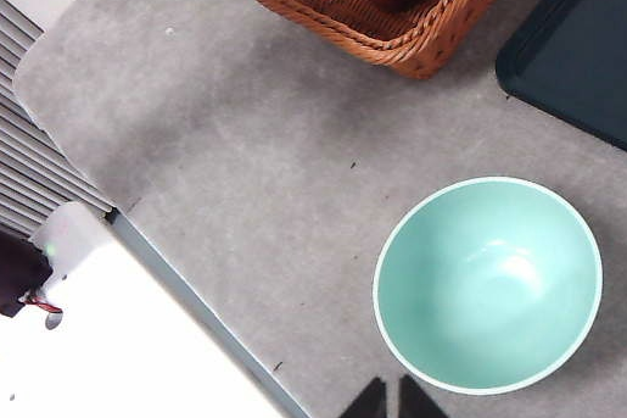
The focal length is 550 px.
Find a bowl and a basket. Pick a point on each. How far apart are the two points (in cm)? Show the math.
Bowl: at (486, 291), depth ≈ 34.1 cm
Basket: at (413, 42), depth ≈ 35.9 cm
Gap across the image ≈ 16.8 cm
Depth gap = 35.9 - 34.1 = 1.8 cm
Distance = sqrt(gap across the image^2 + depth gap^2) = sqrt(16.8^2 + 1.8^2) = 16.9 cm
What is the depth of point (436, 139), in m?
0.398
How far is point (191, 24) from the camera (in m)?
0.559
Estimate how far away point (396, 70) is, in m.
0.416
